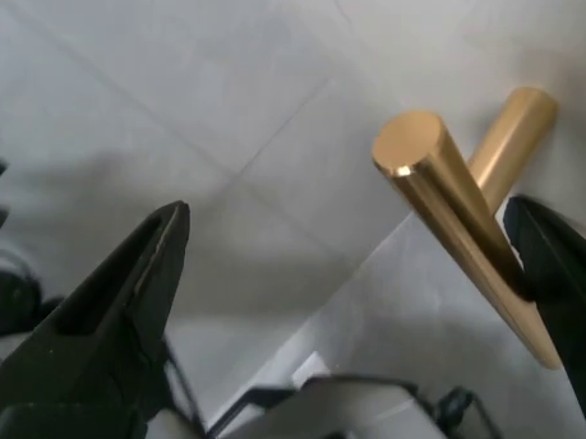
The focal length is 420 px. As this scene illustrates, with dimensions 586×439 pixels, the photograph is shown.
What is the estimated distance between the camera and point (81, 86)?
530mm

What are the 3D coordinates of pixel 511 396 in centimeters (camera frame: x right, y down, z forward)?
(35.1, 28.4, 64.4)

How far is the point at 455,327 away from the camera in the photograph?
749 millimetres

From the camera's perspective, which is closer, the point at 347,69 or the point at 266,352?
the point at 347,69

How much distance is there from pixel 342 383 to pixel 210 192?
360 millimetres

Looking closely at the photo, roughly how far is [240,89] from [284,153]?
0.13m

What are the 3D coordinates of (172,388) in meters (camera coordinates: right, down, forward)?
(-0.134, 0.190, 0.473)

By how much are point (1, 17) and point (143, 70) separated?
0.15m

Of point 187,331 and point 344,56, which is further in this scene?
point 187,331

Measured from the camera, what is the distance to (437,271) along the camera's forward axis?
81.0 cm

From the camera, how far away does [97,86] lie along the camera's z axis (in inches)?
21.14

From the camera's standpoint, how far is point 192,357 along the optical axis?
35.14 inches

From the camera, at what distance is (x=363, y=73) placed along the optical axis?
66.6 centimetres

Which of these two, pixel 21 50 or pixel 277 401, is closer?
pixel 21 50

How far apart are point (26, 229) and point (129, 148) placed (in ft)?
0.60

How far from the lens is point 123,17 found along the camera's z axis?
0.51 metres

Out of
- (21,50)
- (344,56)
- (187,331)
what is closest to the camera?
(21,50)

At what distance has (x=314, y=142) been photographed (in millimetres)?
704

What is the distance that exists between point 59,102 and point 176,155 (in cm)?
15.9

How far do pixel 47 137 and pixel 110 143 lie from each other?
2.84 inches

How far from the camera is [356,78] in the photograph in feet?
2.19

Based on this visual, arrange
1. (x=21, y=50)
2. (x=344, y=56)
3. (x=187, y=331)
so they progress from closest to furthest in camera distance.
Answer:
(x=21, y=50) → (x=344, y=56) → (x=187, y=331)

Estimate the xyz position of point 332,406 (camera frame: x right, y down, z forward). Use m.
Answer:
(0.057, 0.268, 0.591)
